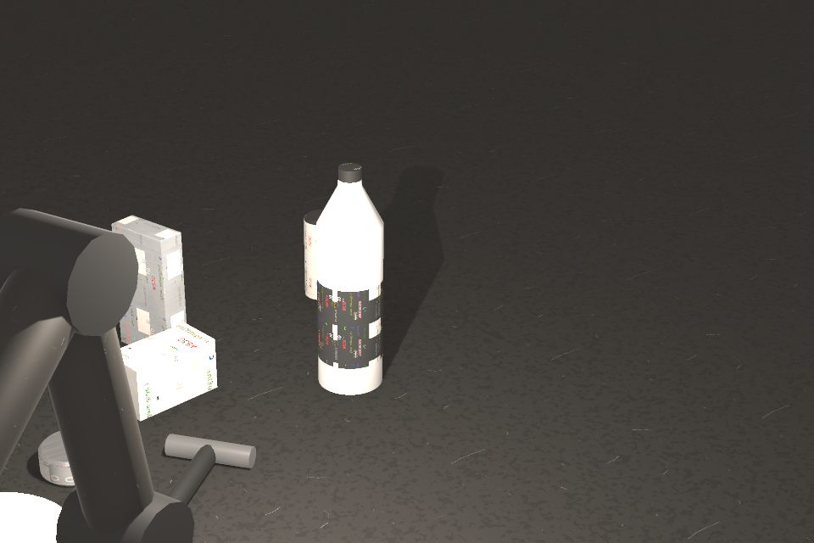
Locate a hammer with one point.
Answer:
(203, 461)

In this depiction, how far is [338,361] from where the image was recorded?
1842 mm

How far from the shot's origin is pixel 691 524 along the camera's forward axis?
63.25 inches

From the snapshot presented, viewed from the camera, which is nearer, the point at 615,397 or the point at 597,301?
the point at 615,397

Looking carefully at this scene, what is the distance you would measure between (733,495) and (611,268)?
0.638m

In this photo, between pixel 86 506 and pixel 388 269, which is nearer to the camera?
pixel 86 506

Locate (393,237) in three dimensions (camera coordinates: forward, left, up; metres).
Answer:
(2.332, 0.024, 0.057)

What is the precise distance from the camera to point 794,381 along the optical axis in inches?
75.32

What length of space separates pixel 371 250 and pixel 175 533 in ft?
1.783

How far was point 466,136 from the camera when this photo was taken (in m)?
2.792

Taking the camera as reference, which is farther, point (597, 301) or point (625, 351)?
point (597, 301)

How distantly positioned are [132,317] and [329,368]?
0.306 metres

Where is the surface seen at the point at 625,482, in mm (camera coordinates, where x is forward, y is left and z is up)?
(1683, -266, -257)

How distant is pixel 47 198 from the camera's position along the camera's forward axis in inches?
96.94

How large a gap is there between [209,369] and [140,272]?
17.4cm

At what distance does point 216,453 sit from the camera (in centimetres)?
169.2

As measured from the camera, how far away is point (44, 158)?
2644mm

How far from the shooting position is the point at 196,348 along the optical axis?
182.2 centimetres
